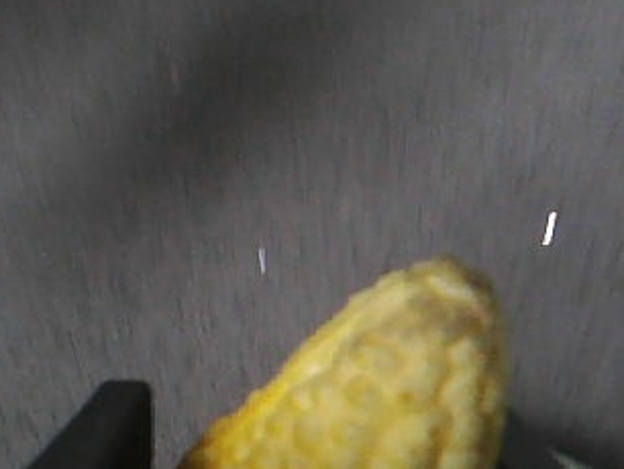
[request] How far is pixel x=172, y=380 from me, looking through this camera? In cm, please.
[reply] Depth: 40.2 centimetres.
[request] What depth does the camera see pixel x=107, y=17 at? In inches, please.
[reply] The camera is 19.2 inches from pixel x=107, y=17.
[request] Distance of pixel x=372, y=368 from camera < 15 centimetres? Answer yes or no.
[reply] yes
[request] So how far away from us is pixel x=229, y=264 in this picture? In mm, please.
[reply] That's 420 millimetres.
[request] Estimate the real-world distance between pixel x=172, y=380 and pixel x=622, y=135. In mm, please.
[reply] The distance is about 209 millimetres.
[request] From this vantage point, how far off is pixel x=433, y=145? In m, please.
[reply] It's about 0.430 metres away.
